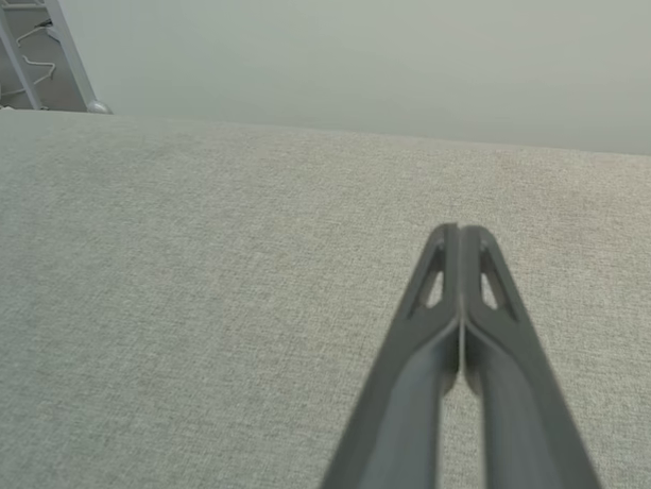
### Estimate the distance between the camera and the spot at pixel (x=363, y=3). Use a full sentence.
Relative to the camera, the spot at pixel (x=363, y=3) sits at a depth of 54.1 centimeters.

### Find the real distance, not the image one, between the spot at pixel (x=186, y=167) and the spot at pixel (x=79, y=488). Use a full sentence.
The straight-line distance between the spot at pixel (x=186, y=167) and the spot at pixel (x=79, y=488) is 24.0 centimeters.

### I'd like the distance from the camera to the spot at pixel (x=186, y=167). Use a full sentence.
In camera coordinates, the spot at pixel (x=186, y=167) has a depth of 42.0 centimeters.

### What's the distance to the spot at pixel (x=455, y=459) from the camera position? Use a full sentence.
The camera sees the spot at pixel (x=455, y=459) at a depth of 21.5 centimeters.

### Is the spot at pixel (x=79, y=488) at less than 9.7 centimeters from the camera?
no

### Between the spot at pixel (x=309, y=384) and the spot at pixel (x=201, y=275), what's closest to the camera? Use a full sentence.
Of the spot at pixel (x=309, y=384) and the spot at pixel (x=201, y=275), the camera is closer to the spot at pixel (x=309, y=384).

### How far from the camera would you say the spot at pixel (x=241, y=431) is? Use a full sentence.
In this image, the depth of the spot at pixel (x=241, y=431) is roughly 24.0 centimeters.

